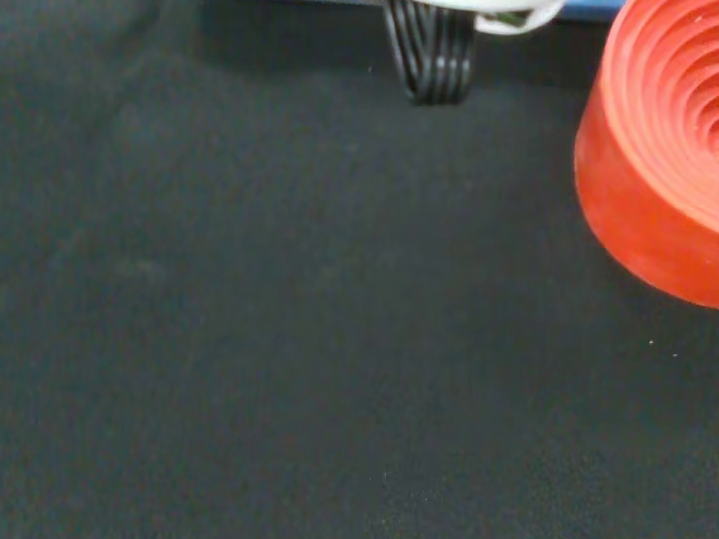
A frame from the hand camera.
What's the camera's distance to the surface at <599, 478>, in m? About 0.224 m
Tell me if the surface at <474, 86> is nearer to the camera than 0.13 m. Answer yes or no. No
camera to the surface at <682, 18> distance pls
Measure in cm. About 21.5 cm
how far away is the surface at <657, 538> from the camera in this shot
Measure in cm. About 21.8 cm
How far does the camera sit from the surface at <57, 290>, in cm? About 25.7 cm
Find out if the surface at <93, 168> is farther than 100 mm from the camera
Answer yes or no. Yes
